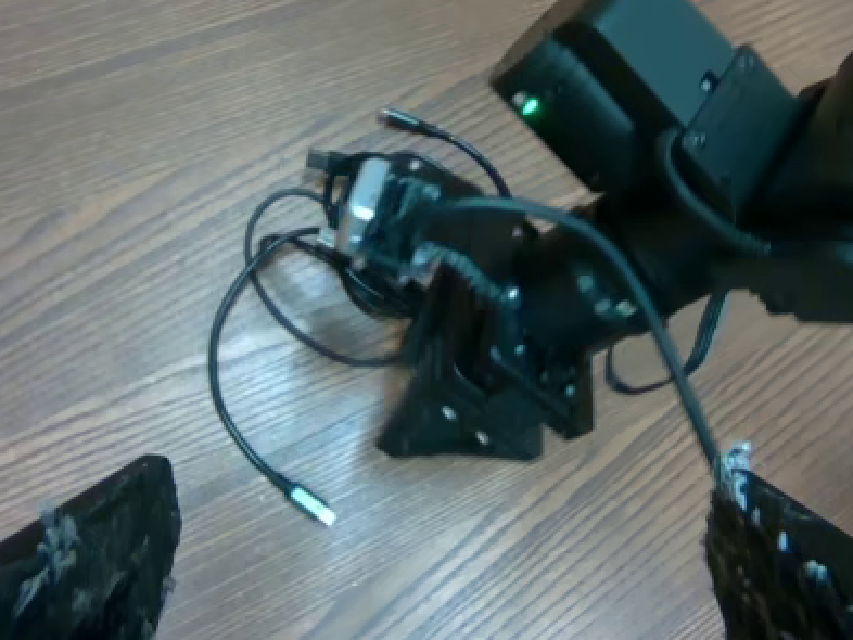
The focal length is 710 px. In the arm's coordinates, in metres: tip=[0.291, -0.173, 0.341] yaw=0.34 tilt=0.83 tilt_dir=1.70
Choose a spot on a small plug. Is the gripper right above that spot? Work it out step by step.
Small plug: pixel (302, 497)
Where the gripper would land: (318, 503)
Gap right in the image ≈ -0.010 m
Gap up in the image ≈ 0.002 m
Image right, in the arm's axes = (cos(yaw), sin(yaw)) = (cos(0.34), sin(0.34)) = (0.943, 0.333)
Image up, in the arm's axes = (-sin(yaw), cos(yaw)) = (-0.333, 0.943)
Move = gap right * image right + gap up * image up = -0.010 * (0.943, 0.333) + 0.002 * (-0.333, 0.943) = (-0.010, -0.001) m
Target = tip + move = (0.291, -0.173) + (-0.010, -0.001) = (0.281, -0.174) m
Length of the move = sqrt((-0.010)^2 + (-0.001)^2) = 0.010 m
Lined up (within 0.02 m)? 0.010 < 0.02, so yes
